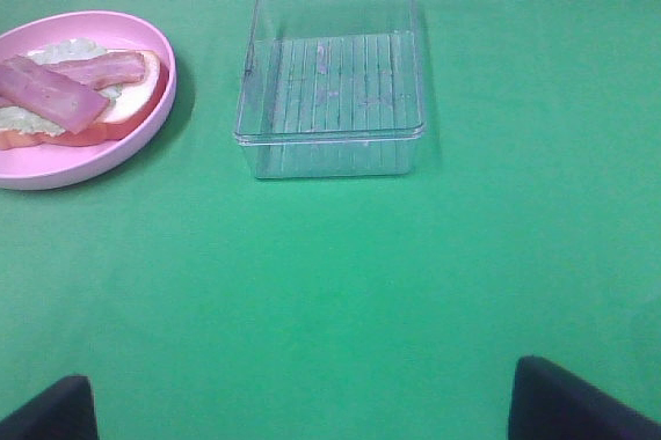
how far do the fingers have to go forward to get to the sandwich near x=62, y=100
39.0 centimetres.
In order to align with the sandwich near x=62, y=100, should the arm translate left or right?
Left.
How far do you have to raise or lower the gripper, in its own frame, to point straight at the sandwich near x=62, y=100?
Up by 2.3 centimetres.
